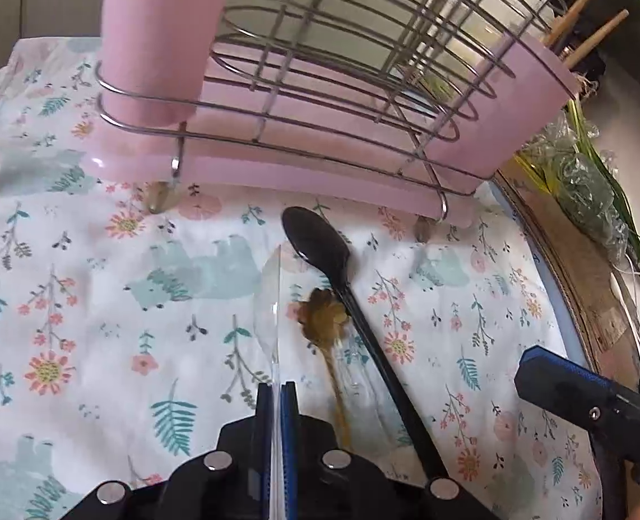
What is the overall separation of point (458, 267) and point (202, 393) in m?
0.208

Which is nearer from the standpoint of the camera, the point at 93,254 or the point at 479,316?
the point at 93,254

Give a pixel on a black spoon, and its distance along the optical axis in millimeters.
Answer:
(354, 317), 179 millimeters

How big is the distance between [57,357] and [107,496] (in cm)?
8.6

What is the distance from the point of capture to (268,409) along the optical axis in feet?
0.324

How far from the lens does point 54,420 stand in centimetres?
9.2

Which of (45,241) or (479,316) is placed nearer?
(45,241)

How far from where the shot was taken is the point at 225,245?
174 millimetres

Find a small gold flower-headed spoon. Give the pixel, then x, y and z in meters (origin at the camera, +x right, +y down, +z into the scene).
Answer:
(324,330), at (0.003, 0.035, 0.170)

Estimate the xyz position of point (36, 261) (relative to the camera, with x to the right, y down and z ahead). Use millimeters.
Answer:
(-132, -4, 123)

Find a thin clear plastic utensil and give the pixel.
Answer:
[271,314]

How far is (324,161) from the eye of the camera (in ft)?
0.632

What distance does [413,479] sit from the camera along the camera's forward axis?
5.54 inches

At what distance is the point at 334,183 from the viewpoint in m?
0.195

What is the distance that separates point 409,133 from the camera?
26.0 centimetres

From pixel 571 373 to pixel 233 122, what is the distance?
0.660 feet

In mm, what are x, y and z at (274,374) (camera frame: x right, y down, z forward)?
(-20, 50, 146)

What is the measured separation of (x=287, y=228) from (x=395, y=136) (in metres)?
0.122

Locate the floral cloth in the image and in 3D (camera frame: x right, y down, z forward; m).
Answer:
(54, 289), at (-0.117, 0.010, 0.120)

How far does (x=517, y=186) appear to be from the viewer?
0.378 m
